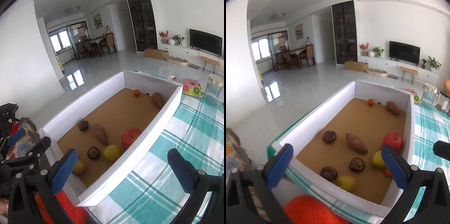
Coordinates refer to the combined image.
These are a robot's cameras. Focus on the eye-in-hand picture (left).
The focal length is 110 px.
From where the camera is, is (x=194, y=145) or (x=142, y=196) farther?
(x=194, y=145)

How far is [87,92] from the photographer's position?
426 millimetres

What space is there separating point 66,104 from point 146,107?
1.541 metres

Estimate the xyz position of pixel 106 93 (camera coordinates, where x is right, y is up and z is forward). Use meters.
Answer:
(-0.025, 0.088, 0.496)

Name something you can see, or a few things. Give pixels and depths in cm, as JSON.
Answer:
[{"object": "green checked cloth", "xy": [198, 138], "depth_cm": 26.0}]

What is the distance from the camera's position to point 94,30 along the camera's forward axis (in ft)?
12.855

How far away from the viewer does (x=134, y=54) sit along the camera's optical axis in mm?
3114

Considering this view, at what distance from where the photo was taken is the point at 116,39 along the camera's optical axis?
138.31 inches

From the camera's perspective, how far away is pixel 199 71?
156.8 cm

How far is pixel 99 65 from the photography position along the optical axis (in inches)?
113.28

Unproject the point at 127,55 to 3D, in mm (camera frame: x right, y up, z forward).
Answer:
(470, 1831, 3071)

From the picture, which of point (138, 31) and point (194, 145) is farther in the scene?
point (138, 31)

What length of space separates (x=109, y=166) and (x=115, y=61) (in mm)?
3056

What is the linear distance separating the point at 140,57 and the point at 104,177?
3.144 metres

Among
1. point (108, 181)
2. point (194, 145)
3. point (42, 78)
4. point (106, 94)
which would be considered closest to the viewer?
point (108, 181)

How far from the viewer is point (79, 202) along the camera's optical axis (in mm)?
140

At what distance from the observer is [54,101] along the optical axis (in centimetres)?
186.2

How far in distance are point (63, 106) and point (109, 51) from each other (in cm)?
323.9
